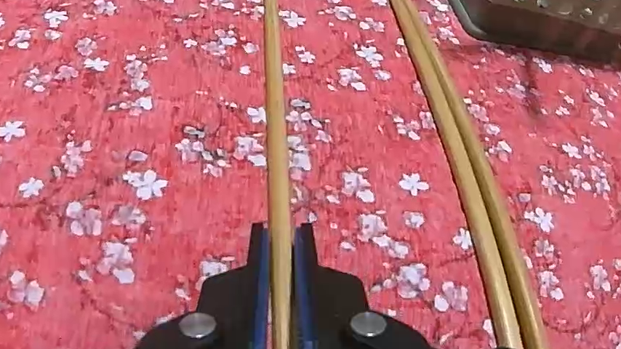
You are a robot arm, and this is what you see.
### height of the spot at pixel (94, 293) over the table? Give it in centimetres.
Around 0.0 cm.

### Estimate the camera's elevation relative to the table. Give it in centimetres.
Around 12.4 cm.

